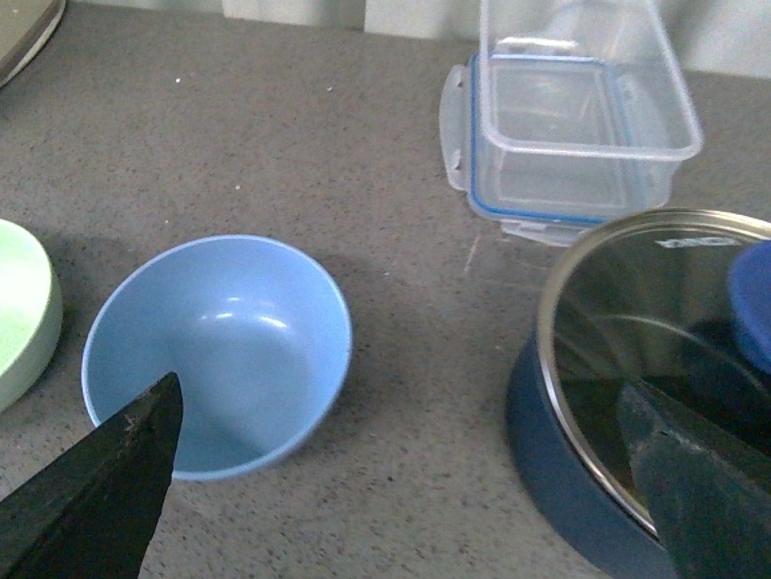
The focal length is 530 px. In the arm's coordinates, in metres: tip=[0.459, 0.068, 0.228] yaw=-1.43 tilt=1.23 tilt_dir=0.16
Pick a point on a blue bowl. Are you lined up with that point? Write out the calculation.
Blue bowl: pixel (242, 315)
Going straight down, the gripper lands: below the picture
Offset right in the picture ~ -0.080 m
Offset up in the picture ~ 0.143 m
Picture right, in the arm's axes = (cos(yaw), sin(yaw)) = (cos(-1.43), sin(-1.43)) = (0.140, -0.990)
Picture up, in the arm's axes = (-sin(yaw), cos(yaw)) = (0.990, 0.140)
Move = offset right * picture right + offset up * picture up = -0.080 * (0.140, -0.990) + 0.143 * (0.990, 0.140) = (0.130, 0.099) m
New position = tip + move = (0.459, 0.068) + (0.130, 0.099) = (0.589, 0.167) m
Length of the move = sqrt(0.130**2 + 0.099**2) = 0.163 m
Lined up (within 0.02 m)? 0.163 >= 0.02, so no
